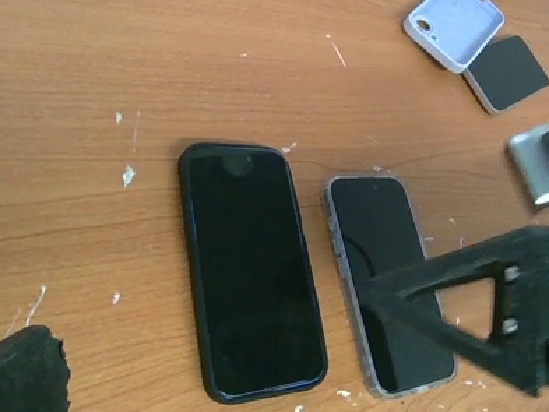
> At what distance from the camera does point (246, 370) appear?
Its depth is about 306 mm.
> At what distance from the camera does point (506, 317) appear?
Its depth is about 222 mm.
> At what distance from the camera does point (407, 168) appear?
Its depth is about 441 mm.
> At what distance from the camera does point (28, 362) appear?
Its depth is about 89 mm.
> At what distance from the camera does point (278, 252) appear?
Its depth is about 343 mm.
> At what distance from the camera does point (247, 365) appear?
Its depth is about 308 mm.
